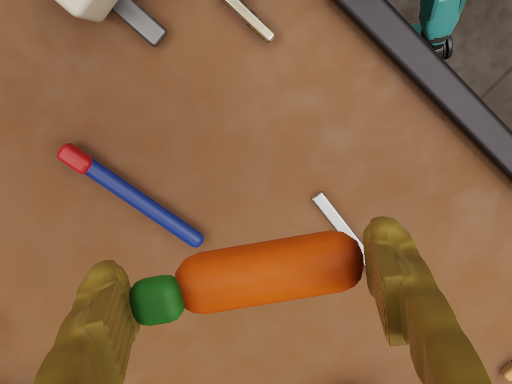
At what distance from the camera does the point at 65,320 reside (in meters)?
0.143

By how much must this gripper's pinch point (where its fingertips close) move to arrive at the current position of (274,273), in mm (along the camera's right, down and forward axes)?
(10, -3, -9)

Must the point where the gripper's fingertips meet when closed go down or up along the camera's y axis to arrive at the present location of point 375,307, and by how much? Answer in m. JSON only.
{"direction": "down", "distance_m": 0.062}

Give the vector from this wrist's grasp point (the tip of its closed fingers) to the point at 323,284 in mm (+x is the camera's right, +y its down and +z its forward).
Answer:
(28, 1, -8)

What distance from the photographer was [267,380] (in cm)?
38.5

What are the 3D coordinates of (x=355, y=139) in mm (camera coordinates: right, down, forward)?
(73, -38, 324)

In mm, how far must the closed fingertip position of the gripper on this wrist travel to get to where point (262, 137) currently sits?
166

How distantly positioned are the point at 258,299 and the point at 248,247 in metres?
0.020

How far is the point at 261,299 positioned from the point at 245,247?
2.1cm

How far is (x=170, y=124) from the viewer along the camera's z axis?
319mm

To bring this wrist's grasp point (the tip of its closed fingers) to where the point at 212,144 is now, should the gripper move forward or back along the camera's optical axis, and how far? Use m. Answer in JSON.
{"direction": "forward", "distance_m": 0.150}

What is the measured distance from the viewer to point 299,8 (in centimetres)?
29.7

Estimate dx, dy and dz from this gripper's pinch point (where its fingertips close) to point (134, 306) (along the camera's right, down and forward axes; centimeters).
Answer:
(-4.2, 0.9, -0.9)

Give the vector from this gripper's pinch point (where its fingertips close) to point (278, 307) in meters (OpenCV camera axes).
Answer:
(0.022, 0.061, 0.191)

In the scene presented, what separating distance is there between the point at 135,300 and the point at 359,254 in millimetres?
86

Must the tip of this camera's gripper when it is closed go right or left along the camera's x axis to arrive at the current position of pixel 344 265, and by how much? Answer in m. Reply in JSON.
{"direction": "right", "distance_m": 0.036}

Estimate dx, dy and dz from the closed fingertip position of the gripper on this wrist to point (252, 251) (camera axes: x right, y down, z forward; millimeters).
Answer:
(2, -11, -3)

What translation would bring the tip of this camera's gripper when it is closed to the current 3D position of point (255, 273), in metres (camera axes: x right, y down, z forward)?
(0.003, -0.003, -0.008)

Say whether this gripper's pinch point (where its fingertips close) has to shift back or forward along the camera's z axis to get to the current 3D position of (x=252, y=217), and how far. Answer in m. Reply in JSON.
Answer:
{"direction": "forward", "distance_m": 0.167}

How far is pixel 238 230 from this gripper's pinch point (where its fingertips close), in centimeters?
17.1
